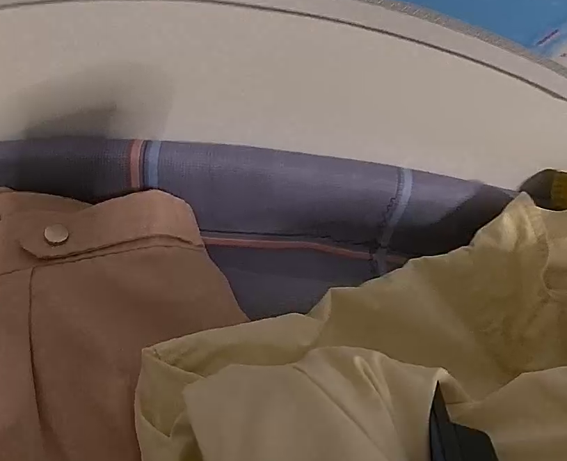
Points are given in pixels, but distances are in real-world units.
> Please compute the straight-line distance between the spot at (504, 168) and the spot at (282, 293).
Approximately 17.8 cm
> If I'm looking through this camera, how far away is the spot at (408, 239)?
Approximately 29.9 cm
> closer to camera: the spot at (282, 293) or the spot at (472, 276)?
The spot at (472, 276)
> Estimate, in the real 3D scene, the distance from the spot at (472, 276) to the spot at (408, 239).
Approximately 7.3 cm
> depth check: the spot at (309, 110) vs the spot at (68, 398), which is farther
The spot at (309, 110)
